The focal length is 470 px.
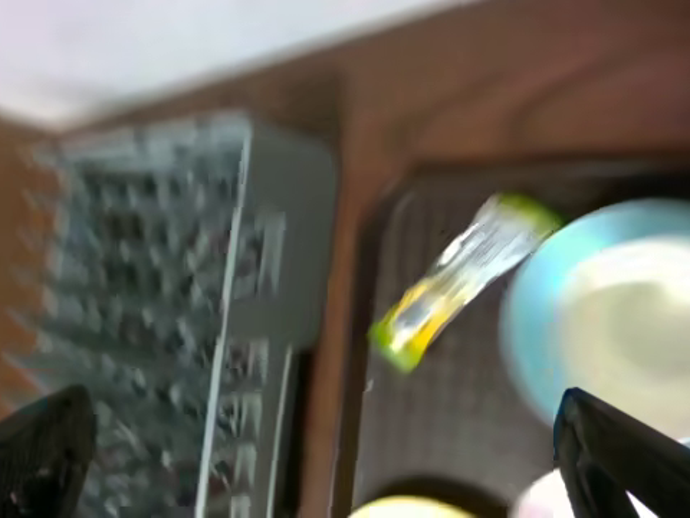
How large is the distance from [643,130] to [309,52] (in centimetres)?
29.6

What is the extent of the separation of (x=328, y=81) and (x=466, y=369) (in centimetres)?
28.1

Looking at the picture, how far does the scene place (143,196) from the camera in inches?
22.23

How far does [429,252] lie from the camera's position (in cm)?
35.0

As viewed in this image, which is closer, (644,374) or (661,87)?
(644,374)

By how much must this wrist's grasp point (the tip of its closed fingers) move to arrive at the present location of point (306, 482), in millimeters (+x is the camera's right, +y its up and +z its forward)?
(-27, -155, 299)

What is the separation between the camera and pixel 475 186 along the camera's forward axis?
33.5 cm

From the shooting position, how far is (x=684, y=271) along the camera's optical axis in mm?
229

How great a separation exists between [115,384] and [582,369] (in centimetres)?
53.2

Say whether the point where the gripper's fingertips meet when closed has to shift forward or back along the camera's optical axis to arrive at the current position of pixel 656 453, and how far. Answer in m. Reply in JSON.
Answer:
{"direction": "back", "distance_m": 0.024}

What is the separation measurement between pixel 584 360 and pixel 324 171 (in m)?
0.241

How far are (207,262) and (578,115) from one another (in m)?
0.358

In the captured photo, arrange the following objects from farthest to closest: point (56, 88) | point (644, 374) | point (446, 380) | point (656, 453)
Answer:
1. point (56, 88)
2. point (446, 380)
3. point (644, 374)
4. point (656, 453)

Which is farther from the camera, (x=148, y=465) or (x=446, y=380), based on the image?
(x=148, y=465)

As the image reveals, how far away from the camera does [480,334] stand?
0.320 m

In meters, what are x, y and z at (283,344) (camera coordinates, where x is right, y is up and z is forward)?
(-0.049, -0.068, 0.369)

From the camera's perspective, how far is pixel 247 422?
1.138 feet

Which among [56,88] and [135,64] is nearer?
[135,64]

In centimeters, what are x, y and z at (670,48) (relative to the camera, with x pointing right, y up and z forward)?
(18.7, 12.1, 27.6)

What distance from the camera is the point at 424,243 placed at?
1.156 ft

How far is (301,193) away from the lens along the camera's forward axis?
0.377 metres

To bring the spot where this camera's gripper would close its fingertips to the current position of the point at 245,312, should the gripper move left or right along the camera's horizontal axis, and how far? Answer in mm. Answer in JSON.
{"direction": "left", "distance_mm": 68}

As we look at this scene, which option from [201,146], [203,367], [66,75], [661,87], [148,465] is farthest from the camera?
[66,75]

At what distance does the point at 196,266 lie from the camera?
49.2 centimetres

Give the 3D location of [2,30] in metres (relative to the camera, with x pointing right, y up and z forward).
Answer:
(-0.364, 0.242, 0.470)

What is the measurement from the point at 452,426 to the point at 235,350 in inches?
6.35

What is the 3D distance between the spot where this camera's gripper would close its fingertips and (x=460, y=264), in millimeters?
248
